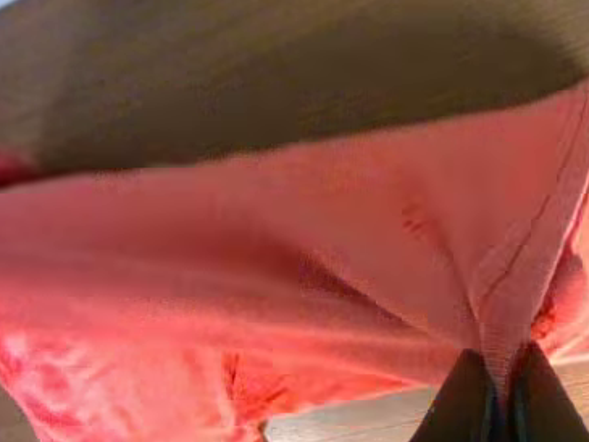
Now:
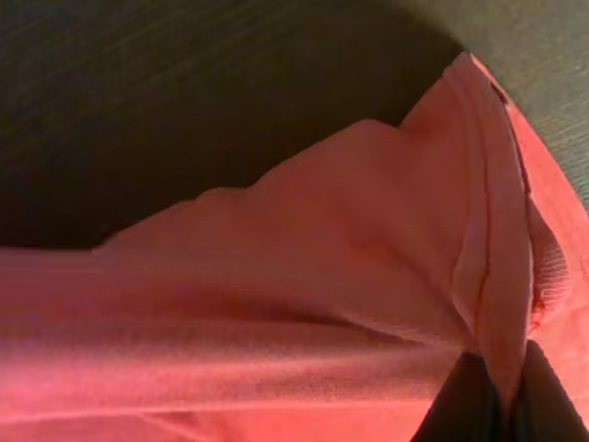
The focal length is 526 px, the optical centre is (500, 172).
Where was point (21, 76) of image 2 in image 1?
[343, 96]
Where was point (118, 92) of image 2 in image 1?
[394, 110]
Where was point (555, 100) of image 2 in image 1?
out of view
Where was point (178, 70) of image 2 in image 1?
[432, 100]
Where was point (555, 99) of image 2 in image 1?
out of view
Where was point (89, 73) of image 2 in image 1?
[381, 97]
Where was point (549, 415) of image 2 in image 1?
on the gripper
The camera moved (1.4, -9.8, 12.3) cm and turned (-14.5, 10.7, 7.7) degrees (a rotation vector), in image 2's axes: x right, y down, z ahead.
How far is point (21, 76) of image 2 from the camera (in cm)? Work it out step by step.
Same point in image 1: (343, 96)
Lens distortion: too large to triangulate
Estimated depth ~ 25.7 cm
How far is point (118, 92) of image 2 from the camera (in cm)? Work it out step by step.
Same point in image 1: (394, 110)
Lens distortion: small
Corrected for the turn = (394, 110) rotated by (14.5, -10.7, -7.7) degrees = (257, -16)
Parallax in x = 257 - 118 = 139 px
Pixels from centre = 257 - 500 = -243 px
Depth = (focal length * move right - pixels from centre * move ahead) / parallax = (526 * 1.4 - (-243) * 12.3) / 139 = (736.4 - (-2988.9)) / 139 = 3725.3 / 139 = 26.8 cm
